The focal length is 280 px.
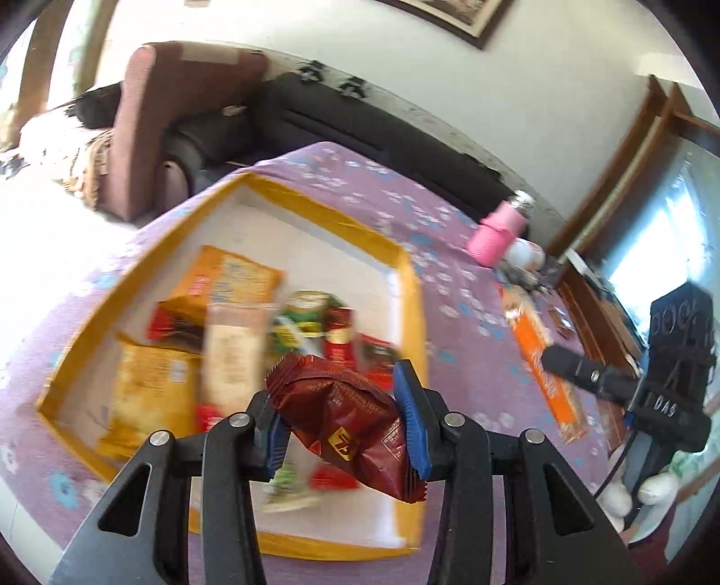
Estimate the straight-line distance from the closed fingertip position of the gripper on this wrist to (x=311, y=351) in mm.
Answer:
64

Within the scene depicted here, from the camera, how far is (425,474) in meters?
0.06

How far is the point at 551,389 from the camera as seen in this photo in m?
0.34

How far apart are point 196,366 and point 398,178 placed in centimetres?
69.3

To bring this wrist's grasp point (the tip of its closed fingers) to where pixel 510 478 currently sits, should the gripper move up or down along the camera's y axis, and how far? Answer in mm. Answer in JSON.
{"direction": "down", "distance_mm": 19}

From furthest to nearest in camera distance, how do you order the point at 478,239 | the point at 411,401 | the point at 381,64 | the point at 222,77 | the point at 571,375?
the point at 381,64, the point at 222,77, the point at 478,239, the point at 571,375, the point at 411,401

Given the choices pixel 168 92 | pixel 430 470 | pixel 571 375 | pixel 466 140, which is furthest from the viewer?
pixel 466 140

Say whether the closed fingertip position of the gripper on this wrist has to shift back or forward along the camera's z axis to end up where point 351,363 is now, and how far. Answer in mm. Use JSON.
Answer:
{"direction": "forward", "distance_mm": 93}

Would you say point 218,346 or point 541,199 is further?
point 541,199

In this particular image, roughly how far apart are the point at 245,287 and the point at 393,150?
1.44m

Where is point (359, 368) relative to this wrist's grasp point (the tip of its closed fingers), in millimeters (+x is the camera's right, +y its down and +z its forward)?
(11, 26, 95)

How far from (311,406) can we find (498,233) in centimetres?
54.9

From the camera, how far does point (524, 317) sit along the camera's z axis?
410 mm

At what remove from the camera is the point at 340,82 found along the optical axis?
52.25 inches

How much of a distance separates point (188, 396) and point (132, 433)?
43 mm

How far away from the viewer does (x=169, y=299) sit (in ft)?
0.51

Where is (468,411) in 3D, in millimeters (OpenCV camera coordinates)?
(131, 126, 260)

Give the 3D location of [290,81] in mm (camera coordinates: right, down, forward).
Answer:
(-320, -1215, 1209)

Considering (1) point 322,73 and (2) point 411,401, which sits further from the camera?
(1) point 322,73

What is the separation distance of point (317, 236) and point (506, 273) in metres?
0.48

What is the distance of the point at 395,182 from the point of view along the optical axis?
66.4cm

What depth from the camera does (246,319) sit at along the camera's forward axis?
161 mm

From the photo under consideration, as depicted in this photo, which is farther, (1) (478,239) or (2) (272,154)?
(2) (272,154)

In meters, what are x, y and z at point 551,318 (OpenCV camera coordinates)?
(0.513, 0.058, 0.559)

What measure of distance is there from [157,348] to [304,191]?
1.035 feet

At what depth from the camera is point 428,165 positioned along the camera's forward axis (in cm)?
139.2

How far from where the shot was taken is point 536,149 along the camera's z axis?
1.34m
